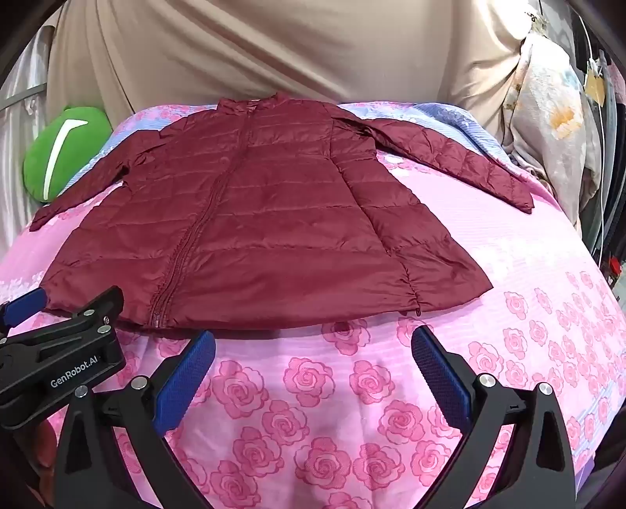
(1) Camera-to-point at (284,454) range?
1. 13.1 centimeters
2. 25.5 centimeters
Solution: 1
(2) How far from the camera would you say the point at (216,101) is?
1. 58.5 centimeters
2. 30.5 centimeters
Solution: 1
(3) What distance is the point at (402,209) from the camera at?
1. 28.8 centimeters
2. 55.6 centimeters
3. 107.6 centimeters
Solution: 1
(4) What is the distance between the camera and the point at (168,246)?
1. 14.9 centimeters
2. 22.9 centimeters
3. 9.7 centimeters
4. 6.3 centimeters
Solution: 2
